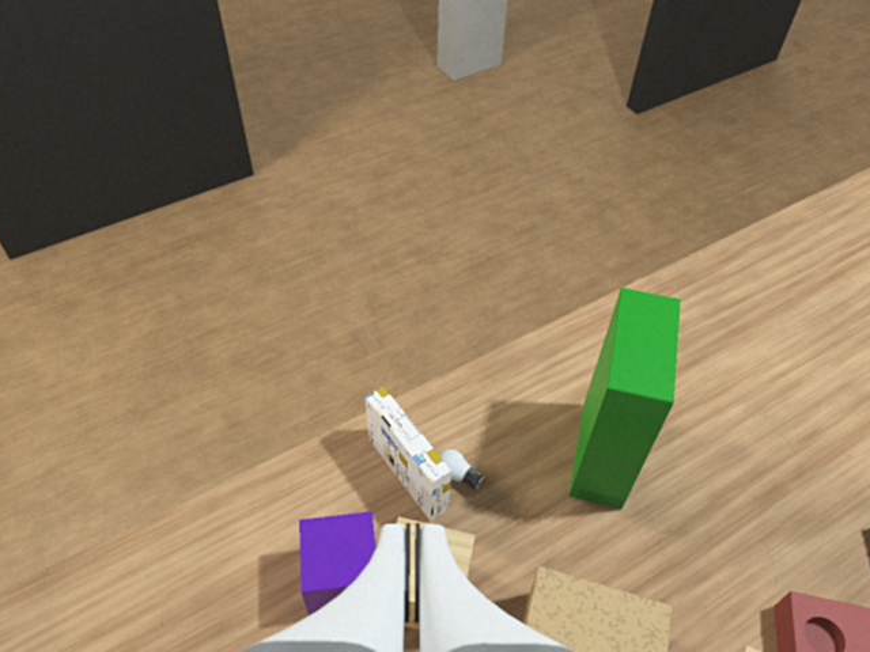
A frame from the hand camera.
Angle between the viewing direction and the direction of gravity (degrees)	40°
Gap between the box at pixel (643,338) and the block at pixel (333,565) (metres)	0.154 meters
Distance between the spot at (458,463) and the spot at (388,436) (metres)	0.061 meters
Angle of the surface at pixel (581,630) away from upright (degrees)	90°
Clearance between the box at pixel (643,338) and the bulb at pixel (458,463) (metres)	0.066 meters
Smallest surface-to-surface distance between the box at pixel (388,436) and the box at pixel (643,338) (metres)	0.095 meters
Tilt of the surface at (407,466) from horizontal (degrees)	90°
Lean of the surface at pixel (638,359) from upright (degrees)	90°
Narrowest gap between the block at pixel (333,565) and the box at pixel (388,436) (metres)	0.043 meters
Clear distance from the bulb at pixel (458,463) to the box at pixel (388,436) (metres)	0.009 meters
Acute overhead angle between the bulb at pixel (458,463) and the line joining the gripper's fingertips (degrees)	36°
